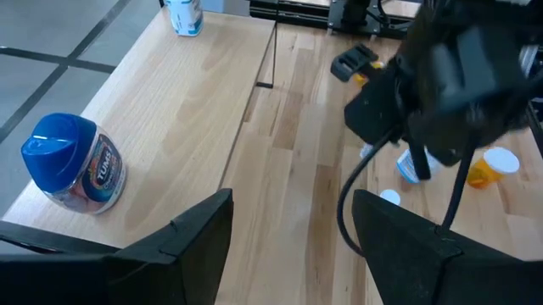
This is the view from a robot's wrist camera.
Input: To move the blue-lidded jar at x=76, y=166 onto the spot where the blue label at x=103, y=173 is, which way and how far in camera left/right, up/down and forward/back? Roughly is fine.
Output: Right: 0 cm, down: 1 cm and forward: 3 cm
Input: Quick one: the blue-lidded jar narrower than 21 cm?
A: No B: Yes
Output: B
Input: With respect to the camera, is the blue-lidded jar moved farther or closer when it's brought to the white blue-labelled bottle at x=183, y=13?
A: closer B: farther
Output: B
